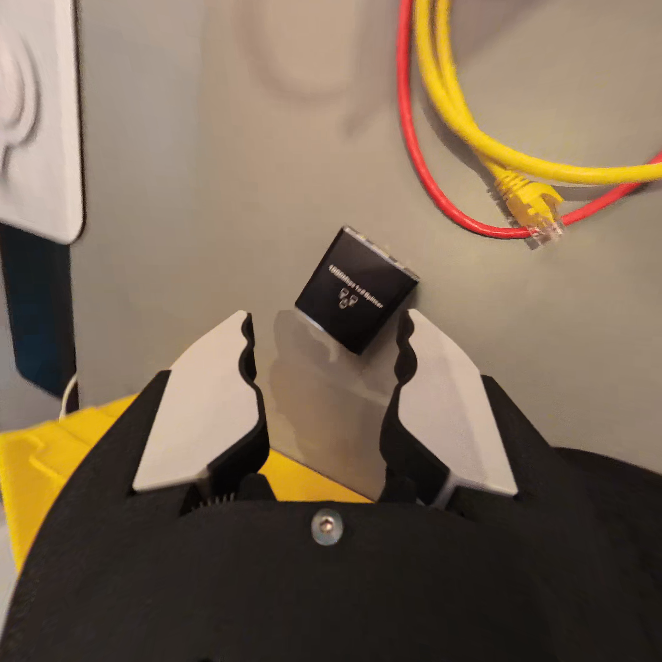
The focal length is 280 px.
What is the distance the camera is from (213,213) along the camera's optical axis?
0.664 feet

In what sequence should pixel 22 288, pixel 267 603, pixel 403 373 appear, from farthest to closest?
pixel 22 288
pixel 403 373
pixel 267 603

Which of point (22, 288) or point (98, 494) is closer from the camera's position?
point (98, 494)

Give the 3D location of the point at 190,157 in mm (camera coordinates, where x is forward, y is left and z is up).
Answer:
(198, 99, 123)

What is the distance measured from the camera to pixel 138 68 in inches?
7.69

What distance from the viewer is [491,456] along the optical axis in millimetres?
66

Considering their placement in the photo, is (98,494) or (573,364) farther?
(573,364)

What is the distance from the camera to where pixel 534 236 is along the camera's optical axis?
135 millimetres

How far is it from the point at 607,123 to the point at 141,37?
0.279m

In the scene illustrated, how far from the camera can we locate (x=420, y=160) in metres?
0.146

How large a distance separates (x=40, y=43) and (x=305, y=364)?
318 mm

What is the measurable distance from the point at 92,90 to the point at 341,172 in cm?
21.3

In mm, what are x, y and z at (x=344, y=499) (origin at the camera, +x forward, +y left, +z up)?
(208, -10, -125)

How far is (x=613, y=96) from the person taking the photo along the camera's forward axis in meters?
0.121

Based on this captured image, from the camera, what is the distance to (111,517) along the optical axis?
0.053 meters

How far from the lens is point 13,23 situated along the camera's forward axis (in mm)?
217

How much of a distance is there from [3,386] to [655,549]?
0.646 m

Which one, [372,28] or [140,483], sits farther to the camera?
[372,28]

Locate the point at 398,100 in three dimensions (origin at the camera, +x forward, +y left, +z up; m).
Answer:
(0.142, -0.035, 0.117)

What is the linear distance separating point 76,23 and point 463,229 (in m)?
0.313

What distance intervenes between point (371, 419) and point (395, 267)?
11.0cm

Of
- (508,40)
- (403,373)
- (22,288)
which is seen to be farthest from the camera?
(22,288)

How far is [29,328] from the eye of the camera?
1.049ft
